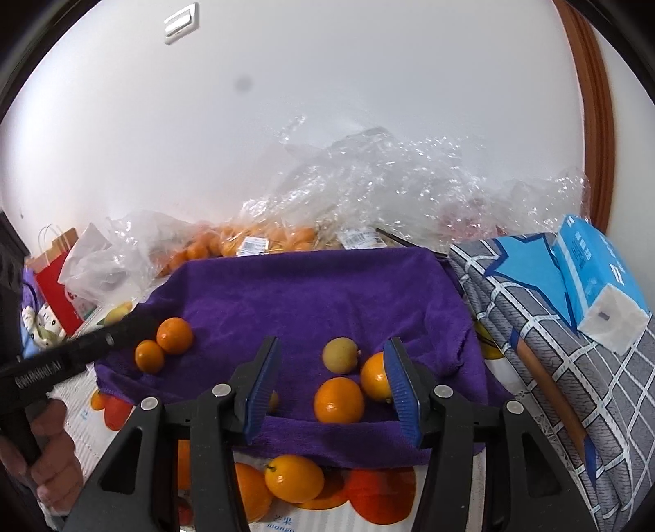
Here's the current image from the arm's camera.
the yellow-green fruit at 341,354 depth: 178 mm
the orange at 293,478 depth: 101 mm
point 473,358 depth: 142 mm
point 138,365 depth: 180 mm
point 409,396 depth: 78 mm
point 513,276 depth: 191 mm
